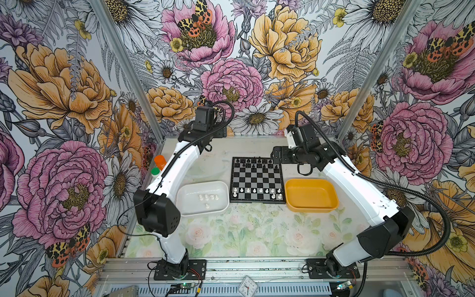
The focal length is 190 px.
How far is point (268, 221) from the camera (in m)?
0.88
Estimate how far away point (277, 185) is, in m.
0.99
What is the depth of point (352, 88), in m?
1.04
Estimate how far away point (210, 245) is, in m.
0.81
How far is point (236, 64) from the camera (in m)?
0.94
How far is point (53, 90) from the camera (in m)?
0.57
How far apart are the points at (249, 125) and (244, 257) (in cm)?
75.9
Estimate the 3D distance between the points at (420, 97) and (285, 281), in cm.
87.7
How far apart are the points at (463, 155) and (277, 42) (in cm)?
78.4
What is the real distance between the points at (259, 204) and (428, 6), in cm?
102.8
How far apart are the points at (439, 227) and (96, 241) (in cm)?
124.8
